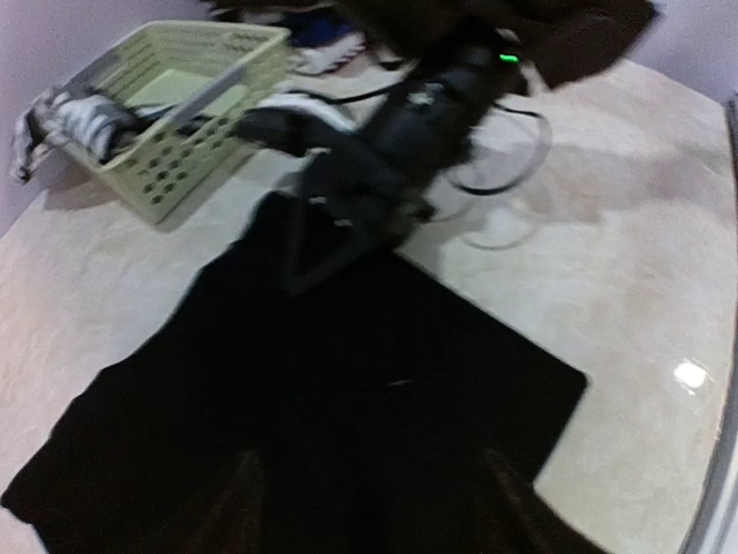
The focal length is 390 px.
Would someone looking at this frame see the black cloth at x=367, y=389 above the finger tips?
Yes.

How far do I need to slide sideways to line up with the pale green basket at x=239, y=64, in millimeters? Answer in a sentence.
The lateral offset of the pale green basket at x=239, y=64 from the gripper fingertips is 107 mm left.

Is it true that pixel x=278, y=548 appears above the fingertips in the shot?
No.

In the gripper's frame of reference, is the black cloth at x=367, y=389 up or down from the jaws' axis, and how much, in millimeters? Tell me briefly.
Go 67 mm down.

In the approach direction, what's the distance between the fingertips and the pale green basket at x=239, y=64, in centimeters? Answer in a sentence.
The axial distance from the jaws to the pale green basket at x=239, y=64 is 26.8 cm.

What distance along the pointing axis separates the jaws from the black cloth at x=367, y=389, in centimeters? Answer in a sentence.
The fingertips would come level with the black cloth at x=367, y=389 after a forward move of 10.9 cm.

